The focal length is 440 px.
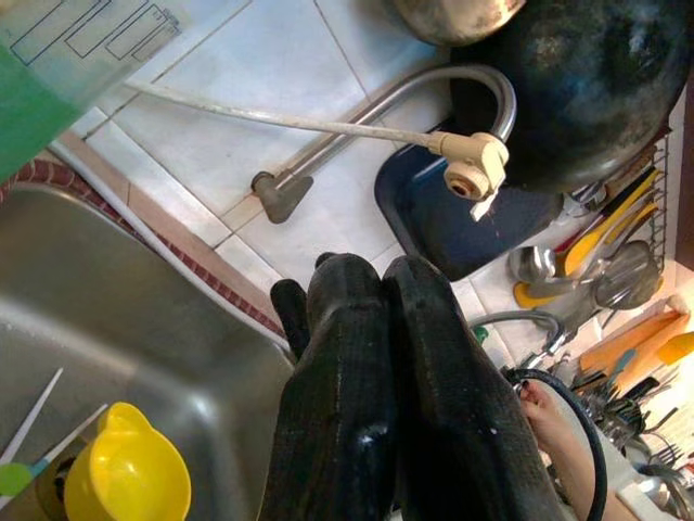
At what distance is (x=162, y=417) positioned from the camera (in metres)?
0.518

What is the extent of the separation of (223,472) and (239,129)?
40.6 centimetres

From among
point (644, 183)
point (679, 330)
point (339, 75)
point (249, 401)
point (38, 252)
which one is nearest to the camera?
point (38, 252)

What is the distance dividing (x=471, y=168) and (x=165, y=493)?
399 millimetres

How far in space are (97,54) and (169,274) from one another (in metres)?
0.259

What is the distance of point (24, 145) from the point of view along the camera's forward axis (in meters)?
0.261

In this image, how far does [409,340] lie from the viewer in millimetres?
67

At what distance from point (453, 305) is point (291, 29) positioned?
0.451 metres

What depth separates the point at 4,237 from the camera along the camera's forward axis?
1.135 feet

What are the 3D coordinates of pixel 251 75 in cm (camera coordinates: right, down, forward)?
(-10.0, -19.8, 45.5)

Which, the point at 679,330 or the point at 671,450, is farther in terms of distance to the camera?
the point at 679,330

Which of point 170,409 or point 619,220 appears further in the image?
point 619,220

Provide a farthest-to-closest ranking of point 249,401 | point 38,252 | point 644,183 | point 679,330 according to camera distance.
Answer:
point 679,330 → point 644,183 → point 249,401 → point 38,252

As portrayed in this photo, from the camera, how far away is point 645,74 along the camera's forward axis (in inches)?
17.14

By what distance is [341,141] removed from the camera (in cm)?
51.3

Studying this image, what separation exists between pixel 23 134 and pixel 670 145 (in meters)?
0.871

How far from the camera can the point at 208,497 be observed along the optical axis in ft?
1.639

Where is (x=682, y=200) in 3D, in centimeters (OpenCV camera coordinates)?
(63.7, -12.1, 81.4)

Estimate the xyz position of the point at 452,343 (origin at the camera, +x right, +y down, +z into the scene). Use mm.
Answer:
(16, 12, 64)

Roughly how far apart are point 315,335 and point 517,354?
102.0 centimetres

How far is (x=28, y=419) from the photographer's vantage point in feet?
1.212

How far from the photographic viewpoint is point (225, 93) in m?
0.456

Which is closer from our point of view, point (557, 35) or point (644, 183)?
point (557, 35)
